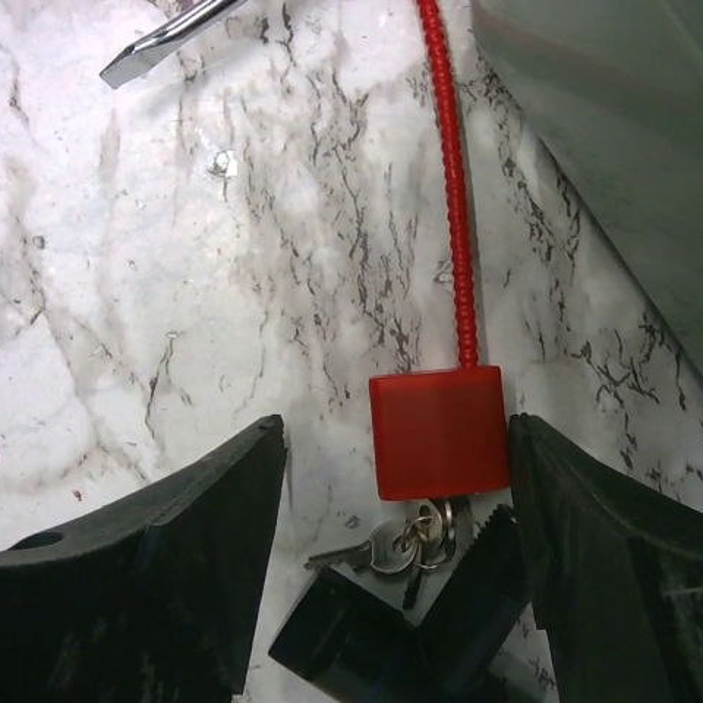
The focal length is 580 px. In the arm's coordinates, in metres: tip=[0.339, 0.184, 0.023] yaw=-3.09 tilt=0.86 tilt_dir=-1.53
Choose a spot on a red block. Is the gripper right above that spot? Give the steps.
Red block: pixel (440, 423)
Going straight down, the gripper lands at: (397, 431)
Offset right in the picture ~ 0.011 m
Offset up in the picture ~ 0.002 m
Picture right, in the arm's axes = (cos(yaw), sin(yaw)) = (cos(-3.09), sin(-3.09)) = (-0.999, -0.052)
Picture up, in the arm's axes = (-sin(yaw), cos(yaw)) = (0.052, -0.999)
Move = offset right * picture right + offset up * picture up = 0.011 * (-0.999, -0.052) + 0.002 * (0.052, -0.999) = (-0.011, -0.003) m
Goal = tip + move = (0.339, 0.184) + (-0.011, -0.003) = (0.328, 0.181) m
Distance to move = sqrt((-0.011)**2 + (-0.003)**2) = 0.011 m
Lined up (within 0.02 m)? 0.011 < 0.02, so yes
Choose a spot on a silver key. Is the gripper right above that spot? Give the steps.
Silver key: pixel (384, 552)
Going straight down, the gripper lands at: (397, 431)
Offset right in the picture ~ -0.004 m
Offset up in the picture ~ -0.035 m
Picture right, in the arm's axes = (cos(yaw), sin(yaw)) = (cos(-3.09), sin(-3.09)) = (-0.999, -0.052)
Picture up, in the arm's axes = (-sin(yaw), cos(yaw)) = (0.052, -0.999)
Move = offset right * picture right + offset up * picture up = -0.004 * (-0.999, -0.052) + (-0.035) * (0.052, -0.999) = (0.002, 0.035) m
Goal = tip + move = (0.339, 0.184) + (0.002, 0.035) = (0.341, 0.219) m
Distance to move = sqrt(0.002**2 + 0.035**2) = 0.035 m
Lined up (within 0.02 m)? 0.035 >= 0.02, so no
